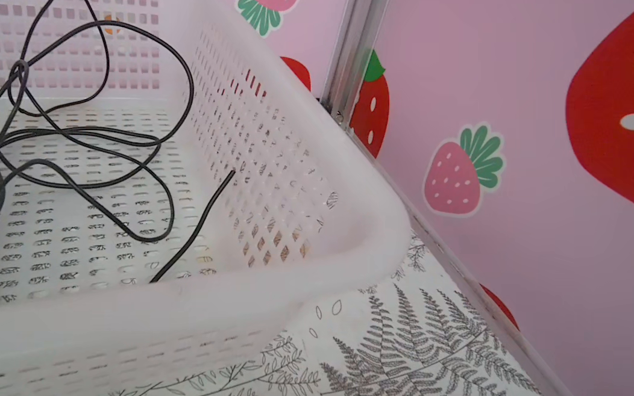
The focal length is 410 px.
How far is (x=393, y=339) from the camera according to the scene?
0.251 metres

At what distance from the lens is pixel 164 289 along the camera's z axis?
10.4 cm

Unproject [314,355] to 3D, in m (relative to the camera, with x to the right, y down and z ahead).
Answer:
(-0.003, 0.082, 0.227)

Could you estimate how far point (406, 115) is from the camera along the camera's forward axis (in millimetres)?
449

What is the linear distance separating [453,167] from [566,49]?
0.394 ft

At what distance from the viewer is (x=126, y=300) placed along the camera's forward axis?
3.83 inches

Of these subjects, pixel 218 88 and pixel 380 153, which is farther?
pixel 380 153

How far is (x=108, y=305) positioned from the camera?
0.095m

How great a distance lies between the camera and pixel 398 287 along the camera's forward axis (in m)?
0.287

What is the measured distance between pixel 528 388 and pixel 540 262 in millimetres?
99

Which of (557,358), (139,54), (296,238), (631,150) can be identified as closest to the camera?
(296,238)

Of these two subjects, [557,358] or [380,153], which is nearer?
[557,358]

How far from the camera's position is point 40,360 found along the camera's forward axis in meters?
0.085

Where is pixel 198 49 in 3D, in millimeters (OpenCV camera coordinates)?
(-106, -124, 347)

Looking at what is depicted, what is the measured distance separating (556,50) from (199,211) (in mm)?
263

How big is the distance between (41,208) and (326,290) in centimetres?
21.7

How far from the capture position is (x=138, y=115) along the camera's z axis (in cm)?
35.6

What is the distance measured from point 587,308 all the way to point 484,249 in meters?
0.082

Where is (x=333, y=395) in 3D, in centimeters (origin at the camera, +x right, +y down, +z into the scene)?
(0.7, 9.5, 21.3)

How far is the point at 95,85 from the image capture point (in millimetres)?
350

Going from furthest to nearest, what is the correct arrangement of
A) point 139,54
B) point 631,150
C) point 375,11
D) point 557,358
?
point 375,11 > point 139,54 > point 557,358 > point 631,150

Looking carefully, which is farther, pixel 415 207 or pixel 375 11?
pixel 375 11
